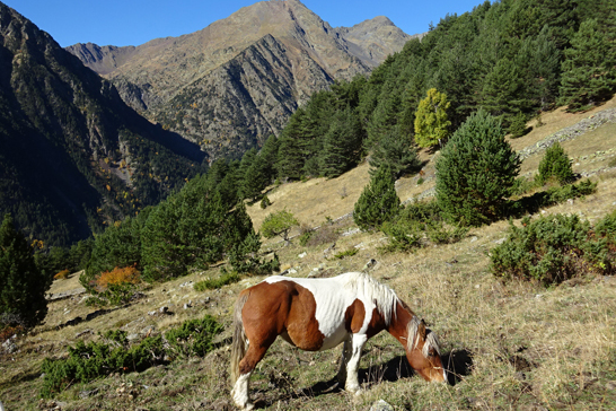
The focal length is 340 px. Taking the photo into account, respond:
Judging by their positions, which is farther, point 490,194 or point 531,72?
point 531,72

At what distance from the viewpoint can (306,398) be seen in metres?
5.32

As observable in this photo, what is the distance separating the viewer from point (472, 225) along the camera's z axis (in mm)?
16069

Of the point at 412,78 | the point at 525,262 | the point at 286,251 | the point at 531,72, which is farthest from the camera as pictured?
the point at 412,78

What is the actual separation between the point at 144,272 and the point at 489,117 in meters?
30.7

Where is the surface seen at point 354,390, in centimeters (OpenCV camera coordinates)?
(72, 281, 515)

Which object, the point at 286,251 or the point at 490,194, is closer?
the point at 490,194

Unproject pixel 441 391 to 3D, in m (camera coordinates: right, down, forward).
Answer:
(1.90, 2.62, 4.76)

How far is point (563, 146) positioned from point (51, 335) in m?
41.5

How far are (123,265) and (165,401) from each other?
4289cm

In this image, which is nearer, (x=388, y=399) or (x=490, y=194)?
(x=388, y=399)

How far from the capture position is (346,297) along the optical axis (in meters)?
5.24

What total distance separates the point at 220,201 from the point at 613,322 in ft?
91.2

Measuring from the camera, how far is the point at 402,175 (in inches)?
1796

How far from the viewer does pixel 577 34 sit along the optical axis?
132ft

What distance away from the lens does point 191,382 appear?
662 cm

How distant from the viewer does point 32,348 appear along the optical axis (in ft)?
46.4

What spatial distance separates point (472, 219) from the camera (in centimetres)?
1582

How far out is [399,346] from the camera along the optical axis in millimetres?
6892

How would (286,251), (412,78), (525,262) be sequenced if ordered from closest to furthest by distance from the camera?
(525,262)
(286,251)
(412,78)

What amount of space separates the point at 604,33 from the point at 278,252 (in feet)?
170

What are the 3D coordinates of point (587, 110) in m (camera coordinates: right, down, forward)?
(31.36, -10.70, 36.92)

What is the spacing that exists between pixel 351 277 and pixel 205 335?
16.4 ft
